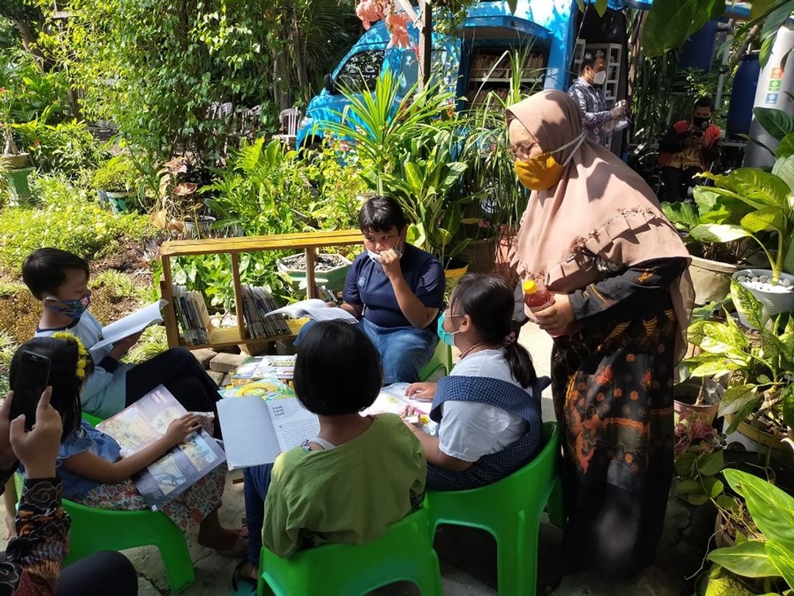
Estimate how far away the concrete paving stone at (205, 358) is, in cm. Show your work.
Opposite edges: (190, 350), (209, 362)
True size ≈ 13.6 cm
Size in pixels = √((209 - 190)² + (362 - 350)²) = 22 px
Focal length ≈ 590 px
Distance from the camera = focal length × true size / size in pixels = 590 × 13.6 / 22 = 364.7 cm
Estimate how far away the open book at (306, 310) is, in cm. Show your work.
Opposite edges: (268, 312), (358, 321)
True size ≈ 39.2 cm
Size in pixels = √((358 - 268)² + (321 - 312)²) = 90 px
Distance from the camera = focal length × true size / size in pixels = 590 × 39.2 / 90 = 257.0 cm
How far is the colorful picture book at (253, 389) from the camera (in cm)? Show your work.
Opposite edges: (221, 395), (291, 386)
True size ≈ 27.3 cm
Size in pixels = √((291 - 221)² + (395 - 386)²) = 71 px
Distance from the camera = focal length × true size / size in pixels = 590 × 27.3 / 71 = 226.9 cm
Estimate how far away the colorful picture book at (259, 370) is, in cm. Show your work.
Opposite edges: (235, 369), (294, 367)
True size ≈ 25.1 cm
Size in pixels = √((294 - 235)² + (369 - 367)²) = 59 px
Distance from the camera = focal length × true size / size in pixels = 590 × 25.1 / 59 = 251.0 cm
